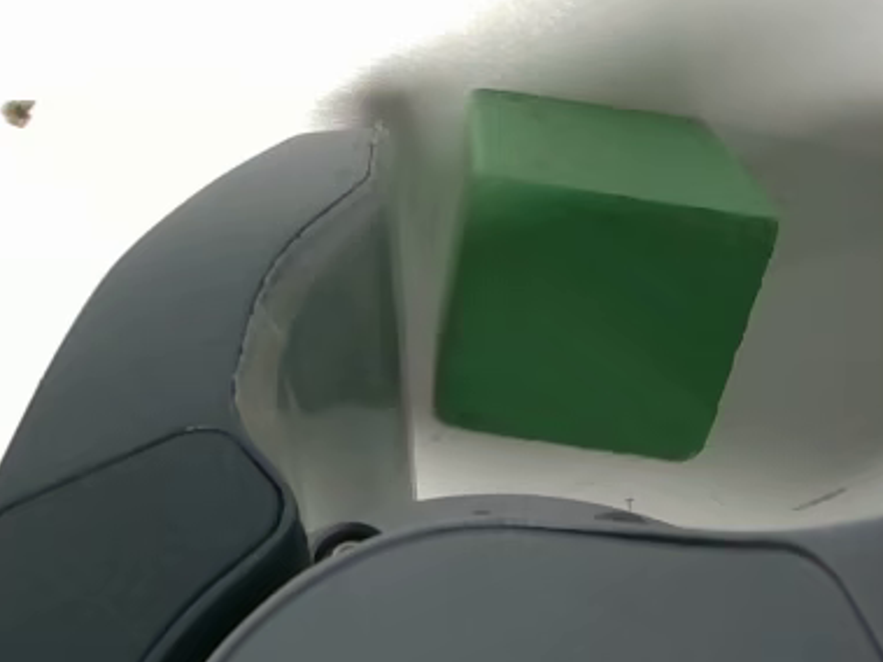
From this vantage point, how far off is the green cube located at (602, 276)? about 122 mm
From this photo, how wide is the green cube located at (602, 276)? about 41 mm
